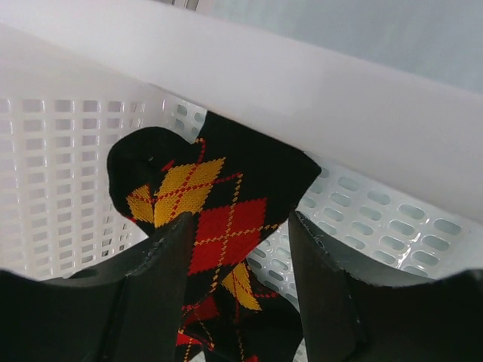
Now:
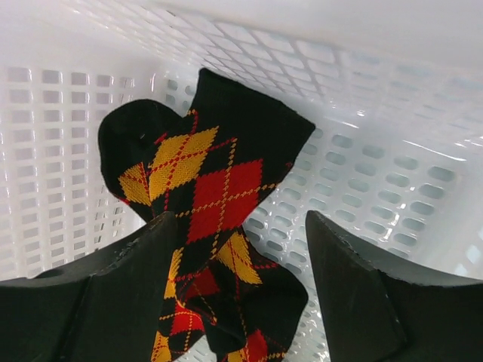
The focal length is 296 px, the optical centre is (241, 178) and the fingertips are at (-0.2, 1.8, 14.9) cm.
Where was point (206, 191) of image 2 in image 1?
[209, 225]
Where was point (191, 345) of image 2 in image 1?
[190, 359]
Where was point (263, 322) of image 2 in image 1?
[261, 350]
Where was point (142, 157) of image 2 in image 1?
[150, 180]
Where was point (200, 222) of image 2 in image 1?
[202, 255]
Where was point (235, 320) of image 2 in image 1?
[232, 347]
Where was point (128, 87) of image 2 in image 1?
[138, 112]
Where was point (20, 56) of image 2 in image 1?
[34, 89]
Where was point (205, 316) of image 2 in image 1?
[203, 341]
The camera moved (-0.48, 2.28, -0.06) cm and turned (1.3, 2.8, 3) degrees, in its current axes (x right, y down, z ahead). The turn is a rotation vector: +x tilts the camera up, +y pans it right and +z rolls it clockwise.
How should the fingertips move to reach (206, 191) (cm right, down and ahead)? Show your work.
Same point in image 1: (209, 225)
Lens distortion: small
Corrected for the turn = (209, 225) rotated by (-1.3, -2.8, -3) degrees = (197, 234)
Disparity in y = 234 − 191 = 43 px
Pixels from centre = 234 − 178 = 56 px
Depth = (focal length × move down − pixels from centre × move ahead) / disparity = (296 × 2.28 − 56 × (-0.06)) / 43 = (674.88 − (-3.36)) / 43 = 678.24 / 43 = 15.8 cm
Right of the camera = (x − centre x) × depth / focal length = (206 − 241) × 15.8 / 296 = -1.9 cm
Down from the camera = (y − centre y) × depth / focal length = (191 − 178) × 15.8 / 296 = 0.7 cm
Offset = (right, down, depth) − fingertips = (-1.9, 0.7, 15.8) − (-0.2, 1.8, 14.9) = (-1.7, -1.1, 0.9) cm
Between the fingers? maybe
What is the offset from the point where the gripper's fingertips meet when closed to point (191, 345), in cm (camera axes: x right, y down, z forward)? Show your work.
Same point in image 1: (190, 359)
Lens distortion: small
Corrected for the turn = (190, 359) rotated by (-1.3, -2.8, -3) degrees = (184, 373)
Disparity in y = 373 − 345 = 28 px
Pixels from centre = 373 − 178 = 195 px
Depth = (focal length × move down − pixels from centre × move ahead) / disparity = (296 × 2.28 − 195 × (-0.06)) / 28 = (674.88 − (-11.7)) / 28 = 686.58 / 28 = 24.5 cm
Right of the camera ≈ -4.2 cm
Down from the camera ≈ 14.1 cm
Offset = (right, down, depth) − fingertips = (-4.2, 14.1, 24.5) − (-0.2, 1.8, 14.9) = (-4.0, 12.3, 9.6) cm
Between the fingers? no
